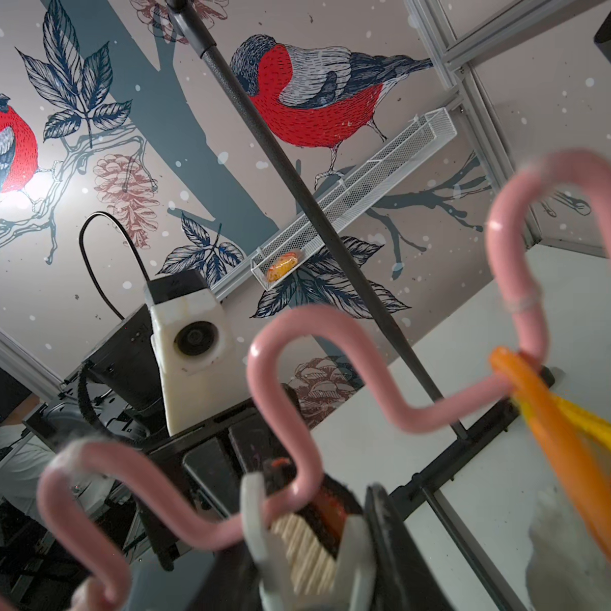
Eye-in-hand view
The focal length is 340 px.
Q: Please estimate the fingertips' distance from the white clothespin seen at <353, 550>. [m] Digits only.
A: 0.023
